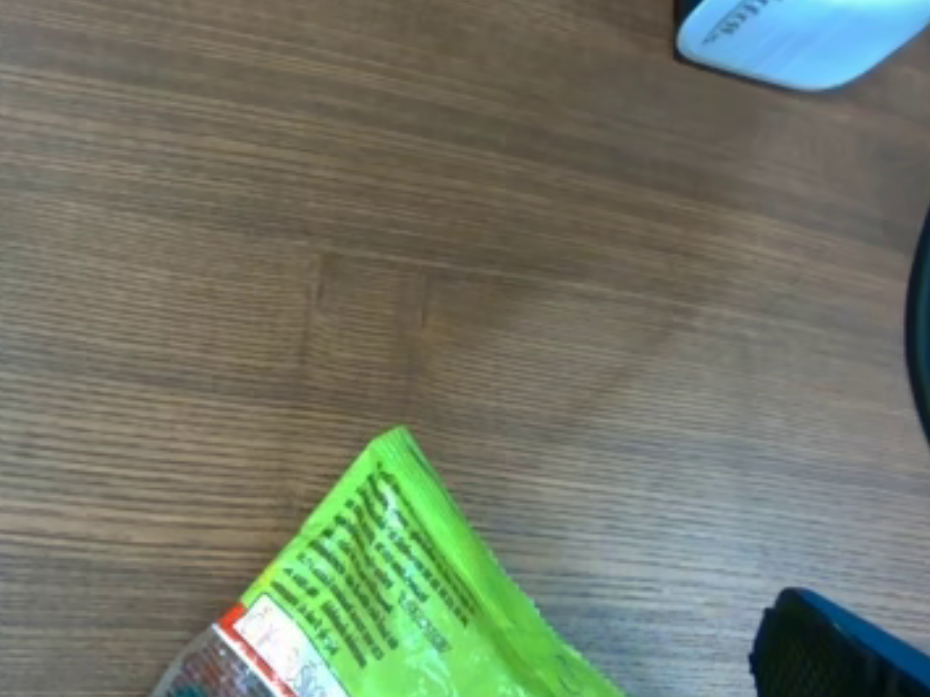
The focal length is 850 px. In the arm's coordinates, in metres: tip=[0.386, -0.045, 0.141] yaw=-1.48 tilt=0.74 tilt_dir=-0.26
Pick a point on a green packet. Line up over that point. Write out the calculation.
Green packet: pixel (381, 687)
Spot straight below the gripper: (173, 579)
Gap right in the image ≈ 0.054 m
Gap up in the image ≈ -0.028 m
Image right, in the arm's axes = (cos(yaw), sin(yaw)) = (cos(-1.48), sin(-1.48)) = (0.091, -0.996)
Image up, in the arm's axes = (-sin(yaw), cos(yaw)) = (0.996, 0.091)
Move = gap right × image right + gap up × image up = 0.054 × (0.091, -0.996) + (-0.028) × (0.996, 0.091) = (-0.023, -0.056) m
Goal = tip + move = (0.386, -0.045) + (-0.023, -0.056) = (0.363, -0.101) m
Length of the move = √((-0.023)² + (-0.056)²) = 0.061 m
Lined up already (within 0.02 m)? 0.061 ≥ 0.02, so no
